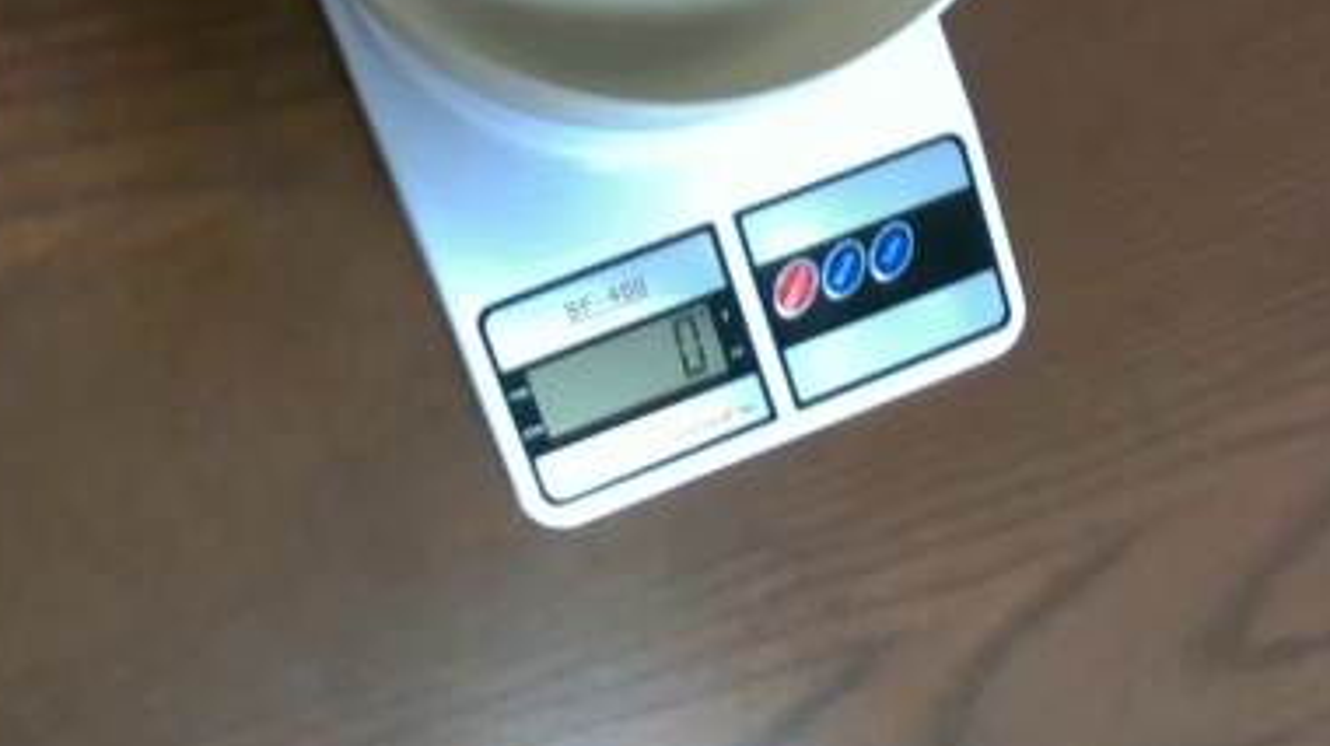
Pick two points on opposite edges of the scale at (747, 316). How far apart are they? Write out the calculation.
Actual size ~ 15.2 cm
Edge pixels: (423, 253), (948, 47)
Size in the image = sqrt((948 - 423)**2 + (253 - 47)**2) = 564 px
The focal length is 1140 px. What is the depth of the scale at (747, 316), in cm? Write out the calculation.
Distance = focal length * actual size / size in the image = 1140 * 15.2 / 564 = 30.7 cm
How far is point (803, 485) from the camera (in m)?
0.33
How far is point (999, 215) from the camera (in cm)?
31.2
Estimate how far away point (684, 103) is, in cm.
21.5
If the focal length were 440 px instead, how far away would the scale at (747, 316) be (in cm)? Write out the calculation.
Distance = focal length * actual size / size in the image = 440 * 15.2 / 564 = 11.9 cm
